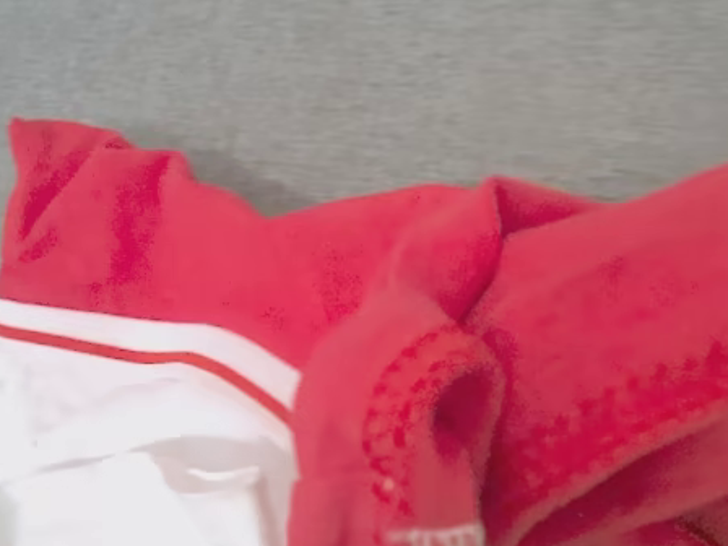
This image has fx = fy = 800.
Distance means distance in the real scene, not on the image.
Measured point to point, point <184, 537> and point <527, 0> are 16.2 centimeters apart.
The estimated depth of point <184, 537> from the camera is 18.3 centimeters.
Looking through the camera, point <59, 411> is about 22.3 centimeters away.
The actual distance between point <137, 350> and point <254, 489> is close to 5.9 centimeters.
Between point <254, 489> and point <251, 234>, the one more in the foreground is point <254, 489>.
